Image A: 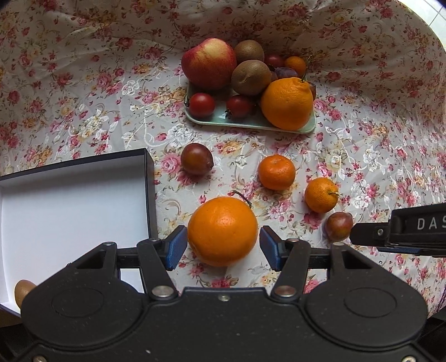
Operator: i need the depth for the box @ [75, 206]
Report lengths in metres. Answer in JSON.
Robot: {"answer_m": 0.215}
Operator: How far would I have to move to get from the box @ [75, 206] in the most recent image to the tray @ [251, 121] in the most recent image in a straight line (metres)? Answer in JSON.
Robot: {"answer_m": 0.257}
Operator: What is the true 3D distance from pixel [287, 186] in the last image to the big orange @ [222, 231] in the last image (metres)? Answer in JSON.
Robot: {"answer_m": 0.098}
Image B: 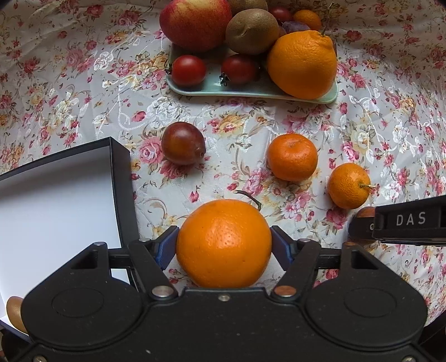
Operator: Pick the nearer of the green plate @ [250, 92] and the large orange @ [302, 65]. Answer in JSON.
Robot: {"answer": "large orange"}
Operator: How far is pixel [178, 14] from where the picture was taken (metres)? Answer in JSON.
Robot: {"answer_m": 0.137}
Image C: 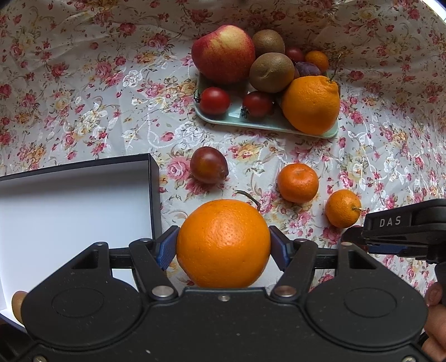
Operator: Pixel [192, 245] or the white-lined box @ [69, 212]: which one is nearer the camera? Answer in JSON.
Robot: {"answer": "pixel [192, 245]"}
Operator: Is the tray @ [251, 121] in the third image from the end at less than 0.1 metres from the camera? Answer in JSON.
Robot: {"answer": false}
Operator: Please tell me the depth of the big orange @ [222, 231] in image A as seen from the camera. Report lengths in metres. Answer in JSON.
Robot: {"answer_m": 0.168}
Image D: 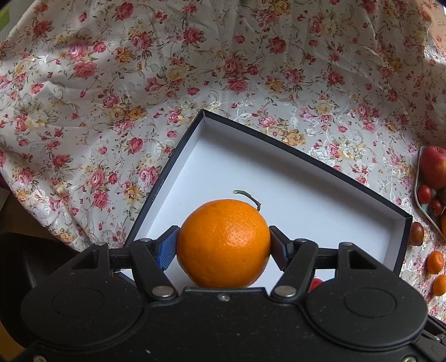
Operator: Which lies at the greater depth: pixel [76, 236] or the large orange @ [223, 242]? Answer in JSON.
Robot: {"answer": "pixel [76, 236]"}
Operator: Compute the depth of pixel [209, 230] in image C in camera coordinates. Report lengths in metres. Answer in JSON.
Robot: {"answer_m": 0.114}
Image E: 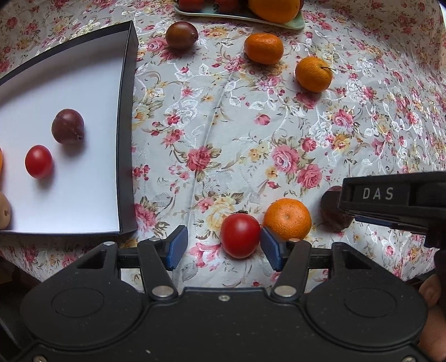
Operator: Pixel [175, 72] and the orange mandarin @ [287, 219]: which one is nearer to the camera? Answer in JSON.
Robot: {"answer": "orange mandarin @ [287, 219]"}
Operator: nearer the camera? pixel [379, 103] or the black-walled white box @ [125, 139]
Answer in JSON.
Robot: {"answer": "black-walled white box @ [125, 139]"}
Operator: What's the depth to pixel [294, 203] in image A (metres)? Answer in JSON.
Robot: {"answer_m": 0.240}
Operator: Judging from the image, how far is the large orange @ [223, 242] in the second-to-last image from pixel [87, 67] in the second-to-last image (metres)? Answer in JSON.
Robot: {"answer_m": 0.241}
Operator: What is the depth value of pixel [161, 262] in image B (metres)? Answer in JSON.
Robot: {"answer_m": 0.099}
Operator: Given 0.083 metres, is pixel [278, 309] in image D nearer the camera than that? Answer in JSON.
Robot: {"answer": true}
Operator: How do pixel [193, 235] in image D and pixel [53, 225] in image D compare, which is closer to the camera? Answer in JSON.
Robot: {"answer": "pixel [193, 235] in image D"}
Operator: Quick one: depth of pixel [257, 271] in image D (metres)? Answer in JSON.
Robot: {"answer_m": 0.114}
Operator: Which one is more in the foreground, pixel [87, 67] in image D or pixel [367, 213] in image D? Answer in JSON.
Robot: {"answer": "pixel [87, 67] in image D"}
